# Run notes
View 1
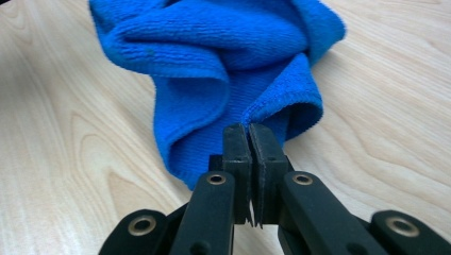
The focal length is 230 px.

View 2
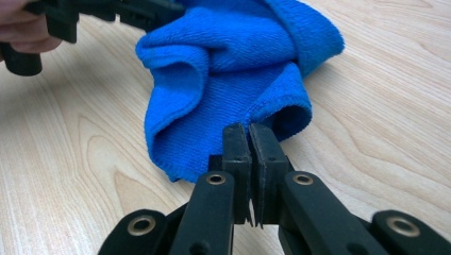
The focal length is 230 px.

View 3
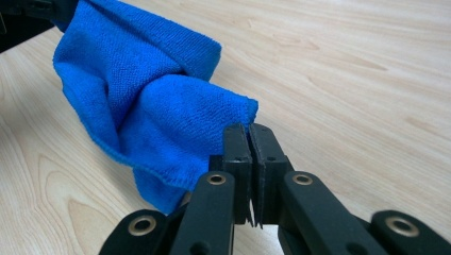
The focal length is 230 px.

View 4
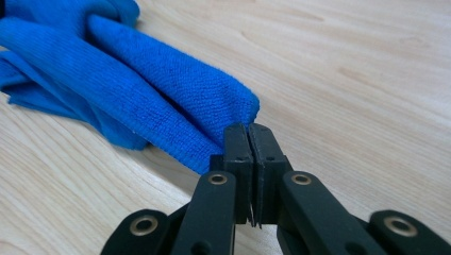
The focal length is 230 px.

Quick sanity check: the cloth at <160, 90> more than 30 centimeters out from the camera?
No.

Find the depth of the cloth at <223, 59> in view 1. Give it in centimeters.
11.4 centimeters.

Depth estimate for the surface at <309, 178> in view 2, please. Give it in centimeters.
Roughly 6.9 centimeters from the viewpoint.

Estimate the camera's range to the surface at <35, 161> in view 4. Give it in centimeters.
About 16.1 centimeters from the camera.

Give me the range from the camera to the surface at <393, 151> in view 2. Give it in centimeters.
About 13.6 centimeters.

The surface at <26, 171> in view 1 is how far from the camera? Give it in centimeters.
That's 16.1 centimeters.

